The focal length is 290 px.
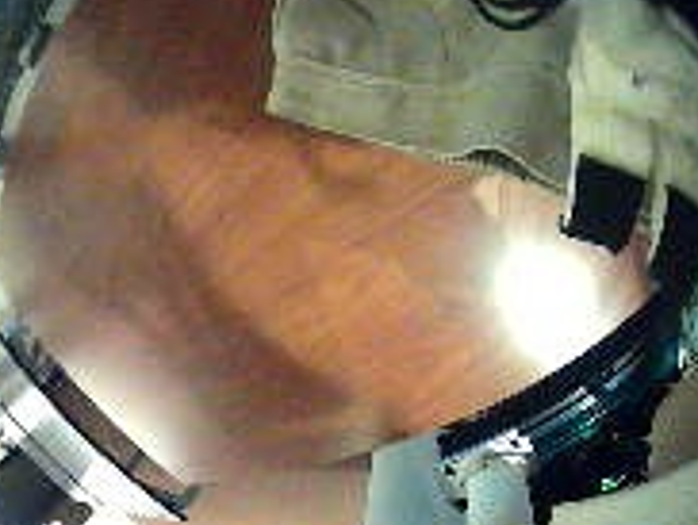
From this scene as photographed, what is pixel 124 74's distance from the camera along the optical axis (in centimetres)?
18.5

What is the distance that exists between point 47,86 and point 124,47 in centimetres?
13.1

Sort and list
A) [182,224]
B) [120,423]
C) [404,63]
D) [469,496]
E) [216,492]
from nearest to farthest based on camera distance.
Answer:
1. [404,63]
2. [182,224]
3. [469,496]
4. [120,423]
5. [216,492]

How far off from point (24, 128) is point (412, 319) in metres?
0.51

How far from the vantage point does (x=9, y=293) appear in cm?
28.9

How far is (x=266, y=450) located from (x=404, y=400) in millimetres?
211

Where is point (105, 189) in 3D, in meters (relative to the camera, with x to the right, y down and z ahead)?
(-0.242, -0.085, 0.223)

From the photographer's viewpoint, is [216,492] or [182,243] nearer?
[182,243]

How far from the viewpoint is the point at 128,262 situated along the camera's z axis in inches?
9.88

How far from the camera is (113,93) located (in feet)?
0.62

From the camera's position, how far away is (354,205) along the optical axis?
0.732 feet

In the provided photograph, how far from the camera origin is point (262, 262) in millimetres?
243

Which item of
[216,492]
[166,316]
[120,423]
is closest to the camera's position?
[166,316]

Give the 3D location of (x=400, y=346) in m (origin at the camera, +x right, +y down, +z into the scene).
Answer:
(0.049, 0.075, 0.262)

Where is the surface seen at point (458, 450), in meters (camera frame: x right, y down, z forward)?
(0.177, 0.263, 0.372)

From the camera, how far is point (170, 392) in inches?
12.44

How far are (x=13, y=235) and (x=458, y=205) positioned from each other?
58.8 cm

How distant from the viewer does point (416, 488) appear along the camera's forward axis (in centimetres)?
87.3

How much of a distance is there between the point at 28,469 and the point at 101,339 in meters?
4.56

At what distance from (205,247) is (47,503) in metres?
5.37

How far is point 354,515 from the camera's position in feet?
5.25

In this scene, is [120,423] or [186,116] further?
[120,423]

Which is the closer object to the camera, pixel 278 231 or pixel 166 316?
pixel 278 231
